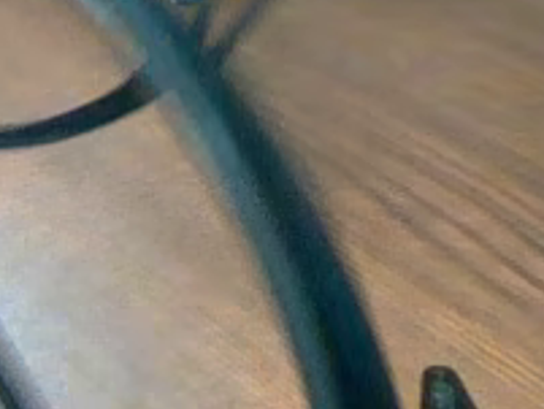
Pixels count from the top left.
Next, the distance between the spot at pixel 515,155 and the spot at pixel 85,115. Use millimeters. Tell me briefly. The spot at pixel 515,155 and the spot at pixel 85,115 are 184 millimeters apart.
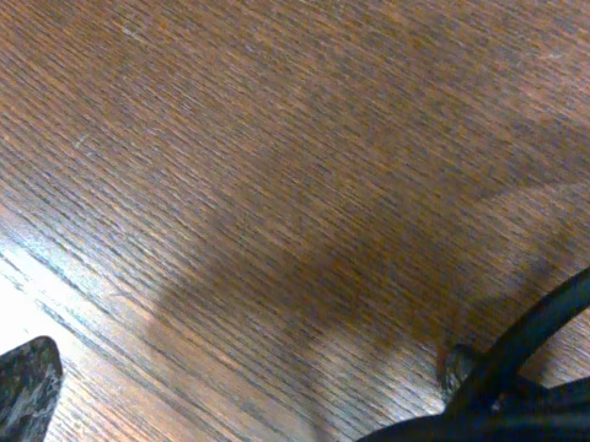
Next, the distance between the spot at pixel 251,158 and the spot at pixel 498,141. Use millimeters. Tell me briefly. The spot at pixel 251,158 and the spot at pixel 498,141 are 60 millimeters apart.
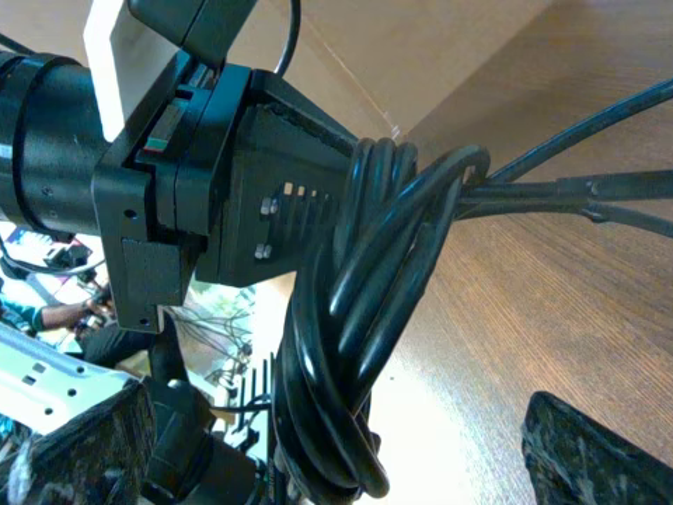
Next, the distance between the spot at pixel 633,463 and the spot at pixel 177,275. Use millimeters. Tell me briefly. The spot at pixel 633,463 and the spot at pixel 177,275 are 115 millimeters apart.
